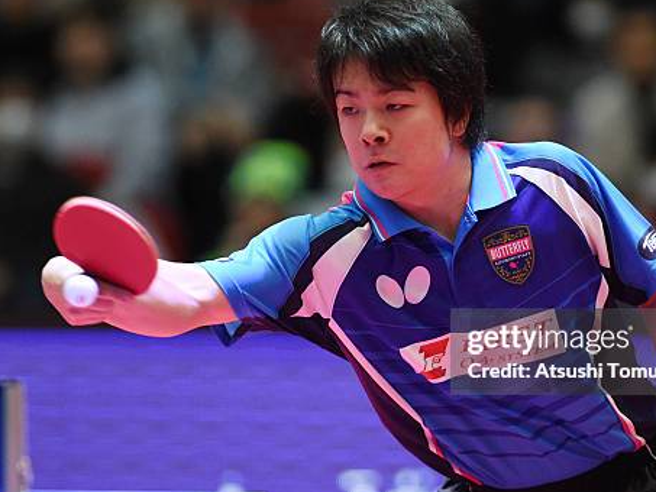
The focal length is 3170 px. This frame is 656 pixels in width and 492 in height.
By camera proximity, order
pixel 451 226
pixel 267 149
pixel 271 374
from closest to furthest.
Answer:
pixel 451 226, pixel 271 374, pixel 267 149

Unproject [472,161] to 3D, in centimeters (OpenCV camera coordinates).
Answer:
(33, -19, 729)

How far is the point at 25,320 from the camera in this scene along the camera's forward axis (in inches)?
435

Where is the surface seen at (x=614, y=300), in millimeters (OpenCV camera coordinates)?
(666, 126, 7351)

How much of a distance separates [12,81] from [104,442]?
839cm

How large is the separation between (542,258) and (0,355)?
13.1ft

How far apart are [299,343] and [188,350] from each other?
366 mm

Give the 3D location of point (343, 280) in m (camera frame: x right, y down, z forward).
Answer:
(0.04, 0.08, 7.06)

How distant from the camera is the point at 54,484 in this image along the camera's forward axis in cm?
978

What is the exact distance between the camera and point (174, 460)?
974 cm

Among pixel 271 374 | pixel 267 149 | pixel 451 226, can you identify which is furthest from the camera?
pixel 267 149

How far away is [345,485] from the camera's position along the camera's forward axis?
9280 millimetres

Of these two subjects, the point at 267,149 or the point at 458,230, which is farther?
the point at 267,149

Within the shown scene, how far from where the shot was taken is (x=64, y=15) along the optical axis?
18.3 meters

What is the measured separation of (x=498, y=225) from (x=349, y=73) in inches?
19.6

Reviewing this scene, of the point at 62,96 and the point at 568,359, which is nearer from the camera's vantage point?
the point at 568,359

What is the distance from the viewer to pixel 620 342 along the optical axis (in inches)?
286

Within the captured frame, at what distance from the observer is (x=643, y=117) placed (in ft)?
51.8

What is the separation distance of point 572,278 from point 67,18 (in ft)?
37.2

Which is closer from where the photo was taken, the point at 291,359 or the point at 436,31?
the point at 436,31

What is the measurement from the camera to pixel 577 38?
17.2 metres

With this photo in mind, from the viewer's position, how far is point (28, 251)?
16319 mm

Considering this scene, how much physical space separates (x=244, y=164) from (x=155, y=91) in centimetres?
151
